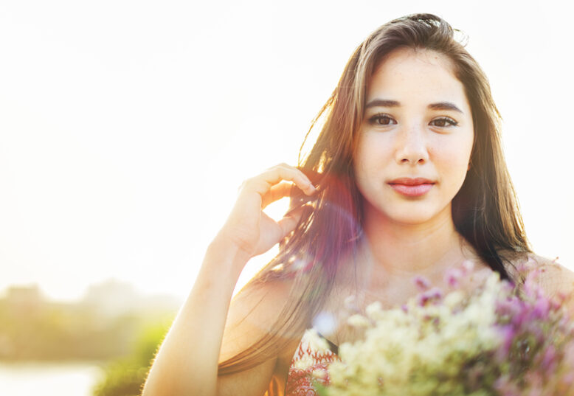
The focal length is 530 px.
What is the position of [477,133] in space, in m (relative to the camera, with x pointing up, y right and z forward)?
(0.33, 0.96, 2.67)

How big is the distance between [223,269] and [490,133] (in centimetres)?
151

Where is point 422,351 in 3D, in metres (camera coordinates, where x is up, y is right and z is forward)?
(-0.33, 0.30, 1.16)

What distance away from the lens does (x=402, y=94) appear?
2270 mm

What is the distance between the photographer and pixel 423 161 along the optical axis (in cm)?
213

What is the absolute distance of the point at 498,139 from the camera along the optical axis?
270 cm

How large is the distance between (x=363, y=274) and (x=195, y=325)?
36.8 inches

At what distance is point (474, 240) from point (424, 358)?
166 centimetres

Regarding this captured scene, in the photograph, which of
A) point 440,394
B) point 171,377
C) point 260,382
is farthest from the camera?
point 260,382

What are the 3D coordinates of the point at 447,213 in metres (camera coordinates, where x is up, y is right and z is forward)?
(-0.08, 0.80, 2.64)

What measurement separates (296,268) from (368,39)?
119cm

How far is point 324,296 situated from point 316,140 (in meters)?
0.82

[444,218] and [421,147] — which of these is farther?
[444,218]

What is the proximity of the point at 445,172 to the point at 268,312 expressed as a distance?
41.6 inches

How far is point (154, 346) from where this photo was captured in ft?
26.5

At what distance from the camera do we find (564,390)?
112 cm

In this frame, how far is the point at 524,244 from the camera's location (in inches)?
108

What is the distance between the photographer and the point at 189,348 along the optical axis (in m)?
2.11

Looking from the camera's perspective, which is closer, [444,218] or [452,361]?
[452,361]

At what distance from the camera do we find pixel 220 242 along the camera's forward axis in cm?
234

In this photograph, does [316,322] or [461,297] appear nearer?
[461,297]

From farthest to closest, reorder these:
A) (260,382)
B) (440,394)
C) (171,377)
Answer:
1. (260,382)
2. (171,377)
3. (440,394)

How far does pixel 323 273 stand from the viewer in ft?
8.69
